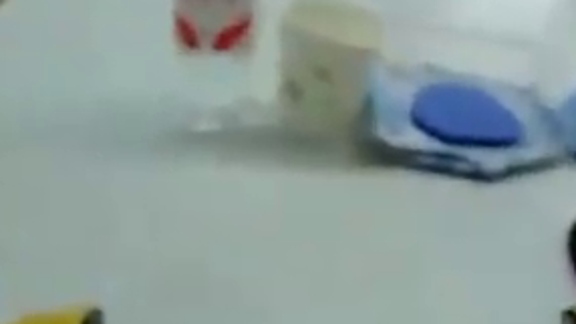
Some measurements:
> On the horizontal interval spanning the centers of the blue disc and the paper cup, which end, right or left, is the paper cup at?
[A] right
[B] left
[B]
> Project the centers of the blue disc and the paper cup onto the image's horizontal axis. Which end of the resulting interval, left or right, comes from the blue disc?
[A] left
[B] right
[B]
